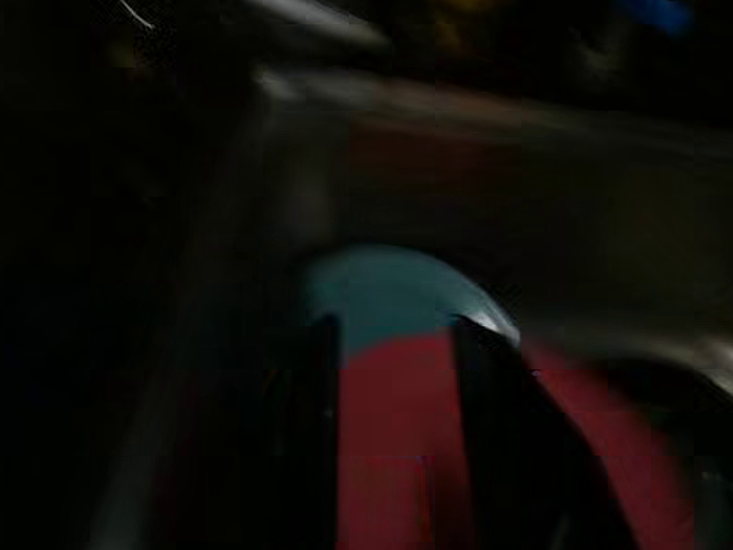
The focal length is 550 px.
Let me check the distance from the point at [346, 41] to the blue bowl at pixel [390, 291]. Tell me briefly. Answer: 7.1 in
So how far is the point at [324, 368] from the point at [278, 89]? Tell me briefly. Answer: Around 11.4 in.
ok so the blue bowl at pixel [390, 291] and the point at [324, 368], which one is further away from the camera in this shot
Tell me briefly. Answer: The blue bowl at pixel [390, 291] is deeper.
How far back from the lens is the point at [392, 289]? Tell me briefly. Answer: 16.1 in.
Need depth of the point at [318, 148] from the camera. Tell me briefly. Answer: Looks like 14.2 in.
The point at [346, 41] is how far from the camera? Tell me briefly. Answer: I'd estimate 14.1 in.
